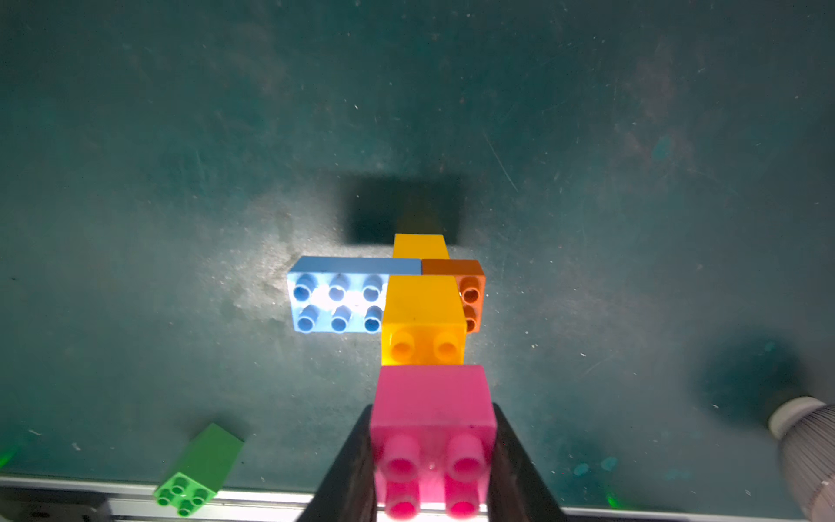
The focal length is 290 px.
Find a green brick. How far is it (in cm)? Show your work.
Pixel: (202, 460)
Endpoints: (178, 456), (222, 487)
Size in the image = sqrt((222 - 178)**2 + (487 - 456)**2) = 54 px
True size ~ 4.0 cm
Distance = focal length * true size / size in the image = 290 * 4.0 / 54 = 21.5 cm
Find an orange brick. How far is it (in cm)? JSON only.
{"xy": [469, 289], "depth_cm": 14.3}
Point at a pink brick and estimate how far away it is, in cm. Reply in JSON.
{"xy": [432, 398], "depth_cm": 7.8}
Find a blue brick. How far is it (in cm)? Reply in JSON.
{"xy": [339, 293], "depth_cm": 14.1}
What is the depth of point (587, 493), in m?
0.308
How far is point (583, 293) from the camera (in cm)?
22.1
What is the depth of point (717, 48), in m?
0.169
